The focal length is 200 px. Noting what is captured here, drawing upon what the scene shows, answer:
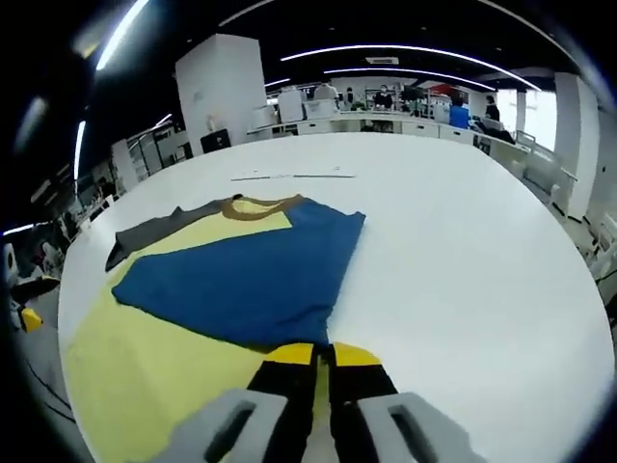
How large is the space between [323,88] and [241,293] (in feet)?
15.085

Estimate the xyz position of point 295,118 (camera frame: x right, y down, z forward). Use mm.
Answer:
(-274, -1516, 2030)

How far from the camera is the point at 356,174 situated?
0.359m

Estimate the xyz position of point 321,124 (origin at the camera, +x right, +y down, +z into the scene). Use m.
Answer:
(0.029, -1.342, 1.940)

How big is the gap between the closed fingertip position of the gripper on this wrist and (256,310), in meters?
0.062

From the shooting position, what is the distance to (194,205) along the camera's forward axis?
35.7cm

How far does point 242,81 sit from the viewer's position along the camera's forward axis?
210.8cm

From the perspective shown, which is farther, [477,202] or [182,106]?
[182,106]

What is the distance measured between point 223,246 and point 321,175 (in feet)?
0.779

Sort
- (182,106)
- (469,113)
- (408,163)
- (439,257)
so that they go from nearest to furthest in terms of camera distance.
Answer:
(439,257) < (408,163) < (469,113) < (182,106)

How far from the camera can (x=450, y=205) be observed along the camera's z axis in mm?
242

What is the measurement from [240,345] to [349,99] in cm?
688.3

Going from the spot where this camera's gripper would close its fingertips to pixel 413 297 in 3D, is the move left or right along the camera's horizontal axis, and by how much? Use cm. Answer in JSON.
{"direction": "right", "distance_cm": 6.1}

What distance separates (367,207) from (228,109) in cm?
294.2

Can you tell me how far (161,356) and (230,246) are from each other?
0.141m

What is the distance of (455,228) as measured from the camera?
202 millimetres

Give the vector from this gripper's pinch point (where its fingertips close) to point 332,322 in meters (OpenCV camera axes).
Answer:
(-0.002, -0.002, 0.009)

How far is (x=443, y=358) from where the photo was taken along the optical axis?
0.099 meters

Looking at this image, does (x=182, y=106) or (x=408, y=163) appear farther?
(x=182, y=106)

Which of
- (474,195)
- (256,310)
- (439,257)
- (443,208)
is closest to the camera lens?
(256,310)

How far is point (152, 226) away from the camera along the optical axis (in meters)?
0.310

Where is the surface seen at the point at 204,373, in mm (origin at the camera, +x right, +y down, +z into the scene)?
(-81, 89, 107)

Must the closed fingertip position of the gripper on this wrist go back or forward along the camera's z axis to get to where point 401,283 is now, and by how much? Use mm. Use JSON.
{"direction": "forward", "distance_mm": 28}

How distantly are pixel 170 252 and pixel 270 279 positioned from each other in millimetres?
174

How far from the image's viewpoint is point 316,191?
1.032 feet

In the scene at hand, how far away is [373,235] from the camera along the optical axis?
0.208 meters

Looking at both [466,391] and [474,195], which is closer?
[466,391]
